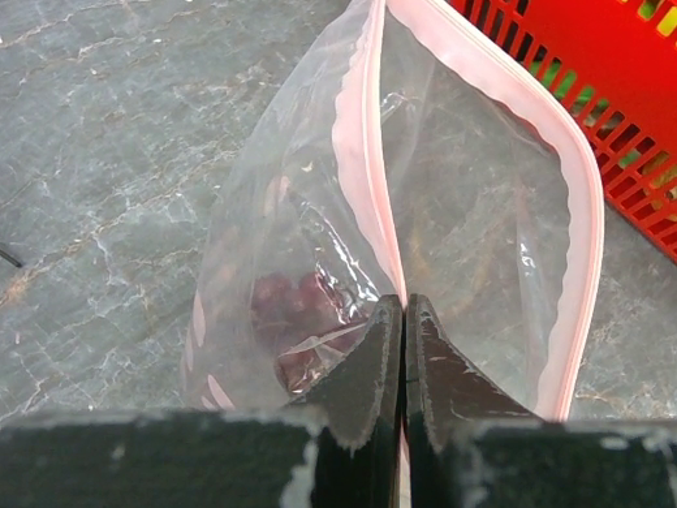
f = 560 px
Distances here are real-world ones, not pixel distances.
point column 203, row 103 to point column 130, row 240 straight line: 13.3 centimeters
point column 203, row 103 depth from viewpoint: 49.6 centimeters
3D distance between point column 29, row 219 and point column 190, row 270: 12.5 centimeters
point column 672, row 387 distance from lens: 43.9 centimeters
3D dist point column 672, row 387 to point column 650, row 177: 17.7 centimeters
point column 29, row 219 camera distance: 45.2 centimeters
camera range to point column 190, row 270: 44.6 centimeters
